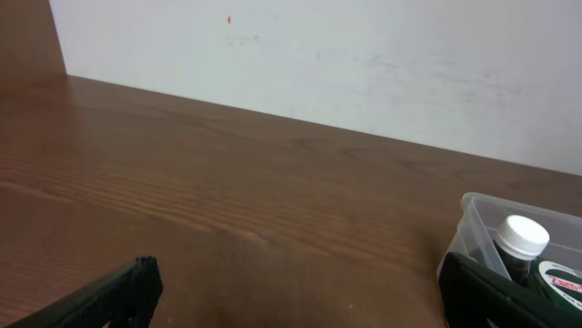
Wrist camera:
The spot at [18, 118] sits 460 millimeters from the camera.
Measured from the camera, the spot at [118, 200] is 344 millimeters away.
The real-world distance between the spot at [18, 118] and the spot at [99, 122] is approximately 112 millimeters.
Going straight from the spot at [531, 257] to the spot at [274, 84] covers 489 millimeters.
